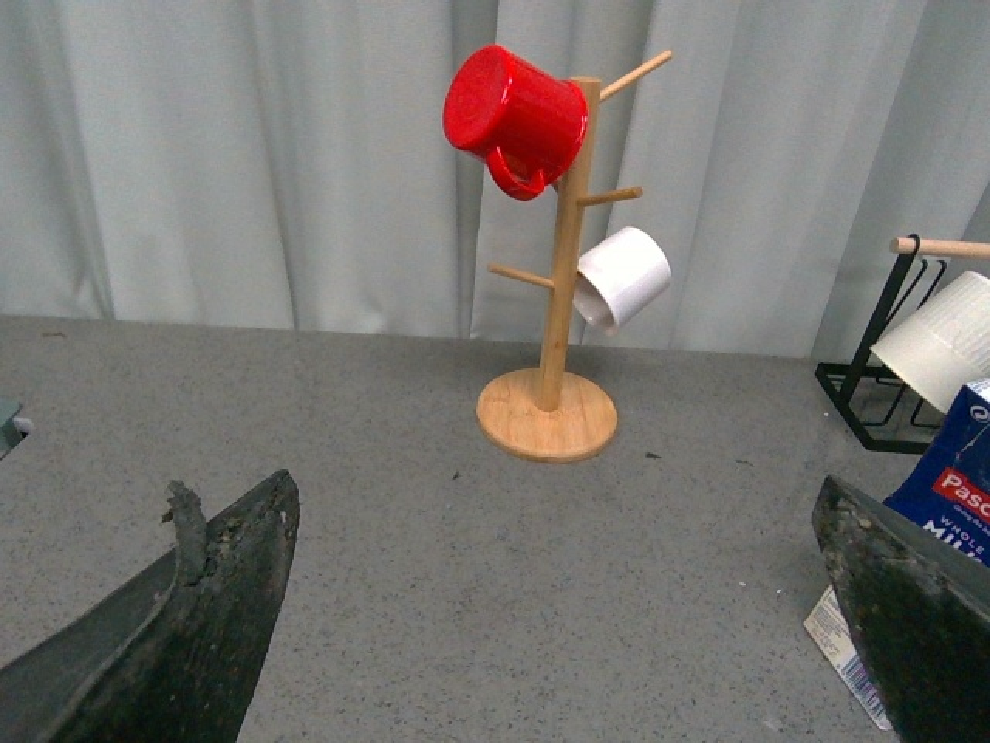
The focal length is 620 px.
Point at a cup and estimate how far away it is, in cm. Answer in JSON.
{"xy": [624, 271], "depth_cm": 49.4}
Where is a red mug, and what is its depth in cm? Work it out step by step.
Position in the image: (517, 116)
Endpoints: (449, 93), (575, 156)
Size in the image = √((575 - 449)² + (156 - 93)²) = 141 px
True size ≈ 9.1 cm
Distance from the camera = focal length · true size / size in the image = 620 · 9.1 / 141 = 40.0 cm
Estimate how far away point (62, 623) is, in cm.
37.9
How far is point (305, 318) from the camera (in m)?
0.69
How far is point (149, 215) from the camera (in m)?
0.62
